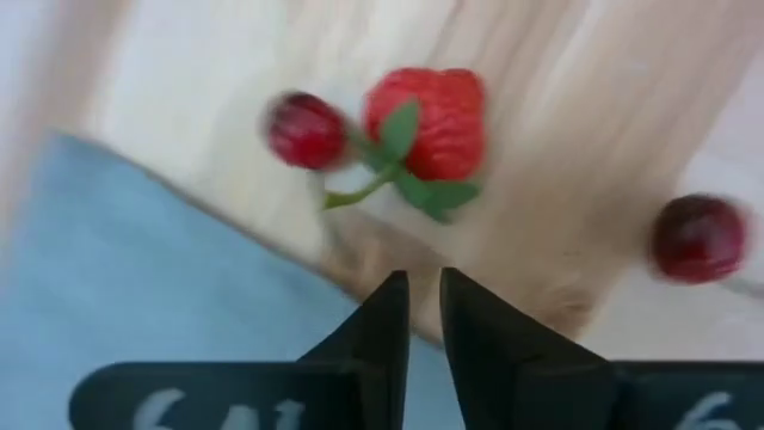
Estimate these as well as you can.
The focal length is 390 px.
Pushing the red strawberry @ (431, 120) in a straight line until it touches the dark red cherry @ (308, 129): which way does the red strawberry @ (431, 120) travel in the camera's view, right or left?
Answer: left
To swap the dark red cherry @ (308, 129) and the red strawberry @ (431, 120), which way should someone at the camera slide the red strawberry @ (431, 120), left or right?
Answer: left
